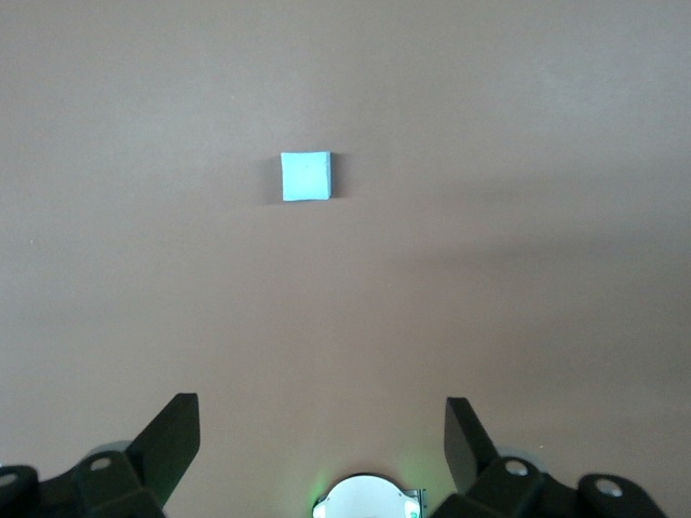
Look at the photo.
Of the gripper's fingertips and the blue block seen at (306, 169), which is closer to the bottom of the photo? the gripper's fingertips
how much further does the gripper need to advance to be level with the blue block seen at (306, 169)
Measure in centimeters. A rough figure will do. 39 centimeters
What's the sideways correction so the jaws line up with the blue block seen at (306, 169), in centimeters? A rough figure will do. 5 centimeters left
